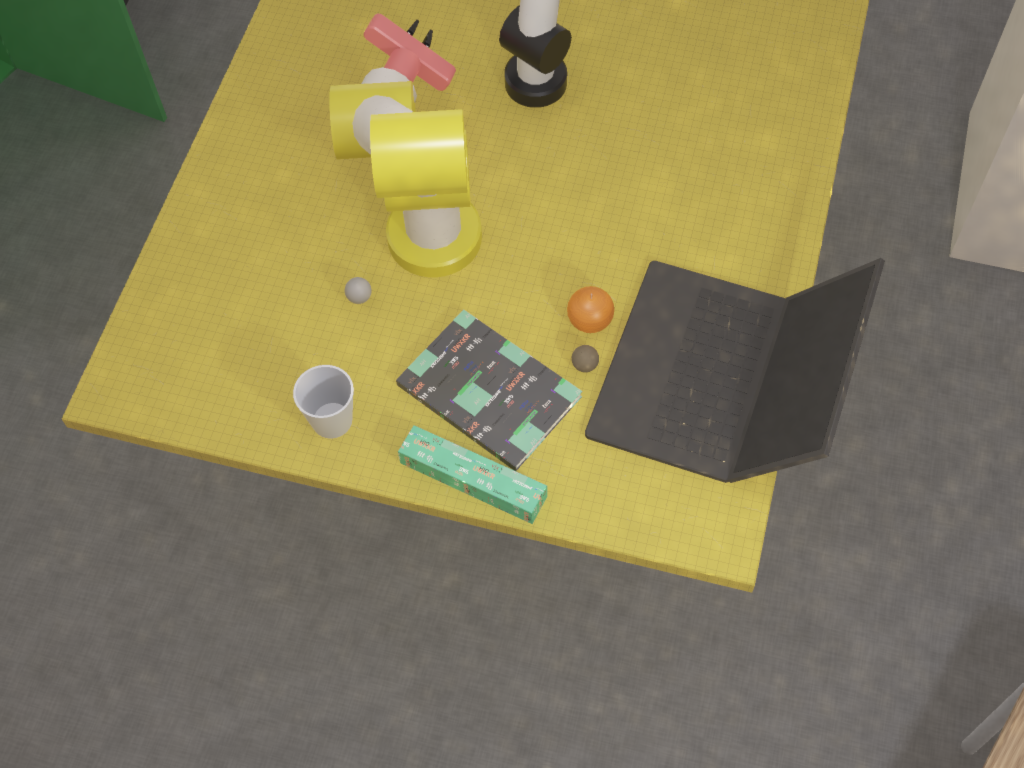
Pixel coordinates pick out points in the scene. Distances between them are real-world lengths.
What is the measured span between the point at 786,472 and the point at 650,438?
878 mm

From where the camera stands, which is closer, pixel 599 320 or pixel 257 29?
pixel 599 320

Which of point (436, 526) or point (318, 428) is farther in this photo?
point (436, 526)

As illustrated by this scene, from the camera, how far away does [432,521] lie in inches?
106.06

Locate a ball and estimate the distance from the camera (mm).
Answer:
[585,358], 1963 mm

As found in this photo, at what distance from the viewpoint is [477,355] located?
78.48 inches

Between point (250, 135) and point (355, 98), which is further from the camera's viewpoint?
point (250, 135)

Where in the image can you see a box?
(473,474)

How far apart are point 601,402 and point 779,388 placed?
0.248 meters

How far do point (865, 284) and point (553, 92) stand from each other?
627 millimetres

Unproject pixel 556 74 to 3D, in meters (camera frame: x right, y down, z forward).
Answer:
(0.071, -0.497, 2.219)

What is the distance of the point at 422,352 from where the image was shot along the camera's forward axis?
1.998m

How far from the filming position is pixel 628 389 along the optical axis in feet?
6.451

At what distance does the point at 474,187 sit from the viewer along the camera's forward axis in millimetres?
2158

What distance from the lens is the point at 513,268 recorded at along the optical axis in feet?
6.837

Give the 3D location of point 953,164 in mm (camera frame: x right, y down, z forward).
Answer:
(983, -489, 3078)

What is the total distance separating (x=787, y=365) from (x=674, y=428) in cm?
18.0

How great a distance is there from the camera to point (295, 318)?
2.050 metres

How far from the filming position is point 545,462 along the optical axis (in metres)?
1.927
